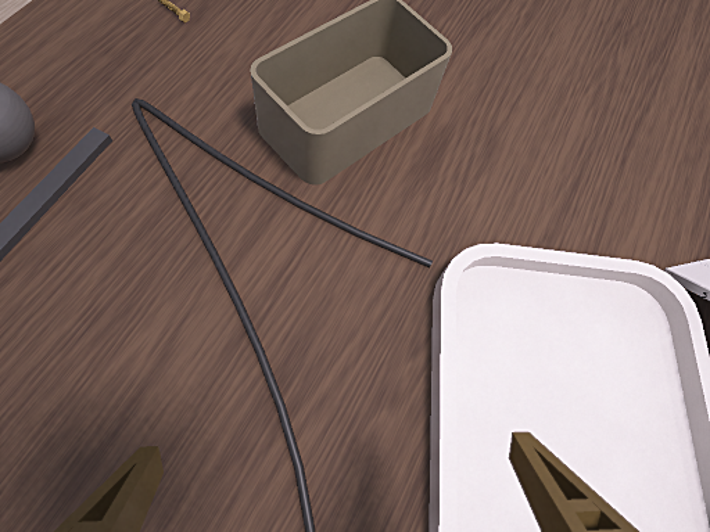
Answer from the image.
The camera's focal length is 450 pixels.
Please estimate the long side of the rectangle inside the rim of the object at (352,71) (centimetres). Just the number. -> 9.3
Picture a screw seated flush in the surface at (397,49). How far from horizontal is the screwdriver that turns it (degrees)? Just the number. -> 0
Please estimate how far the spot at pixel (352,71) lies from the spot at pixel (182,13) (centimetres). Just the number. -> 10.9
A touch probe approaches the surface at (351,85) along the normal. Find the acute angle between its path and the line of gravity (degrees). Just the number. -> 0
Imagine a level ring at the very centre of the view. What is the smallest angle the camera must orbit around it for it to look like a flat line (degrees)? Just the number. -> 66
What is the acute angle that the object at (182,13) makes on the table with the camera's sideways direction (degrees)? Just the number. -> 39
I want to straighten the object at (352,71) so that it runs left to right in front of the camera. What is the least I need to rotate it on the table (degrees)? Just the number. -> 41
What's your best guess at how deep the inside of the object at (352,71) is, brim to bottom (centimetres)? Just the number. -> 3.9
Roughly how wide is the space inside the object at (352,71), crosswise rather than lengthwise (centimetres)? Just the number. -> 4.9
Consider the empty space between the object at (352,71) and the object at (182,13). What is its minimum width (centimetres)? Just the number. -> 8.6
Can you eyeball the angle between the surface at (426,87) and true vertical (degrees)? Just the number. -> 0
